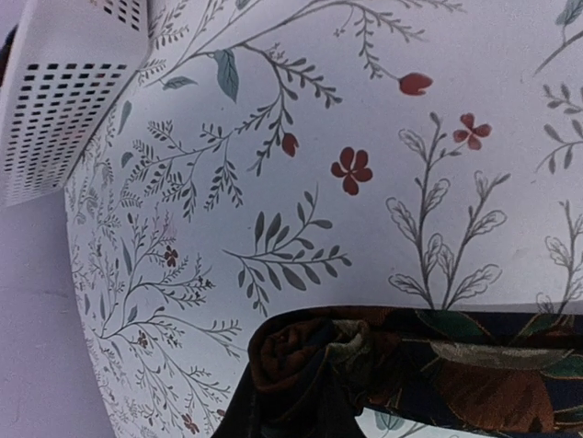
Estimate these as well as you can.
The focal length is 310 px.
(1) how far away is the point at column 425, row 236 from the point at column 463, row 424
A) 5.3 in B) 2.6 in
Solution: B
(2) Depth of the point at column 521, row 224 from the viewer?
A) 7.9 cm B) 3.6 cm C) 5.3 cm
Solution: A
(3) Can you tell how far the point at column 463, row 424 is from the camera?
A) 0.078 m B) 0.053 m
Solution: A
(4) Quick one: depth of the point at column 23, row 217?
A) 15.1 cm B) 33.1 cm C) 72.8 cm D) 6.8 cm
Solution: B
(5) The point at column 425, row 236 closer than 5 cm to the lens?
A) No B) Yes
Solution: A
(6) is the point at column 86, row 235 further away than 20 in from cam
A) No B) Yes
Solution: A
